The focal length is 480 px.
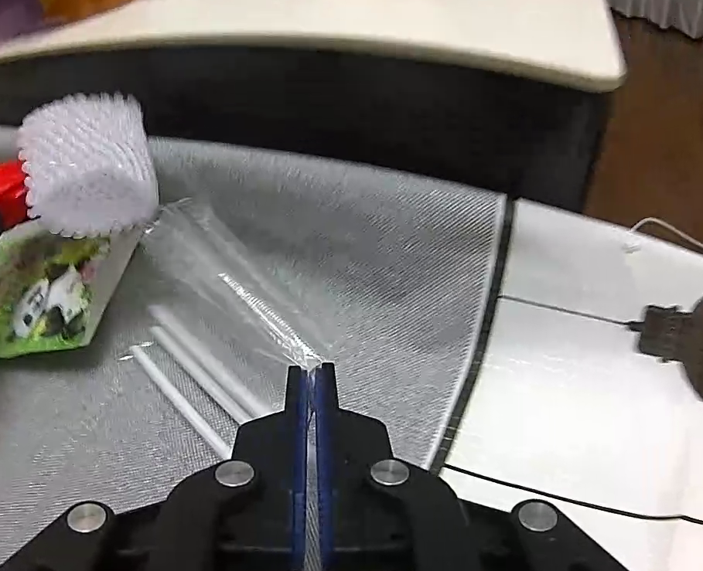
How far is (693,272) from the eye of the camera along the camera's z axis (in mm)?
148

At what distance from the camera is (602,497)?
12.6 cm

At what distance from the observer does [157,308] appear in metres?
0.201

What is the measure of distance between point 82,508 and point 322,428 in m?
0.050

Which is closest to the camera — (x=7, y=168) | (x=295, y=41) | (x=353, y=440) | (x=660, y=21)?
(x=353, y=440)

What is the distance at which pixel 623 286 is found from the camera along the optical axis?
0.155 meters

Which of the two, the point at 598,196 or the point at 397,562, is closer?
the point at 397,562

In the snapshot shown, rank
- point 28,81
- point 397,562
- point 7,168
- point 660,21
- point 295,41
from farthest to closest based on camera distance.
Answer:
point 660,21 > point 28,81 > point 7,168 > point 295,41 > point 397,562

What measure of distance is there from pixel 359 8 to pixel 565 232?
127 millimetres

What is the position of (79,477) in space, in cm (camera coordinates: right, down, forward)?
(-10.1, 7.5, 14.8)

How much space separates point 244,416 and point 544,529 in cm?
12.2

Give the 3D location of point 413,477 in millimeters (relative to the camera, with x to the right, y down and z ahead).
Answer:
(11, 34, 79)

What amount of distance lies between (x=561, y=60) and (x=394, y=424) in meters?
0.136

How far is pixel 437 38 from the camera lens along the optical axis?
150 millimetres

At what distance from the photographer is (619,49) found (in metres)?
0.146

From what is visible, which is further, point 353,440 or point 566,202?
point 566,202

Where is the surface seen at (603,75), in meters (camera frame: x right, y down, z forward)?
(0.084, -0.067, 0.129)

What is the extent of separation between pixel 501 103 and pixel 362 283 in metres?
0.087

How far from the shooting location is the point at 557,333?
6.39 inches

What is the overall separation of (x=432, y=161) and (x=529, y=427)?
0.338 ft

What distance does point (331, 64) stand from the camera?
16.5cm

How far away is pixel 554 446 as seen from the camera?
142 mm

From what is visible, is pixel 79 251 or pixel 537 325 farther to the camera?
pixel 79 251
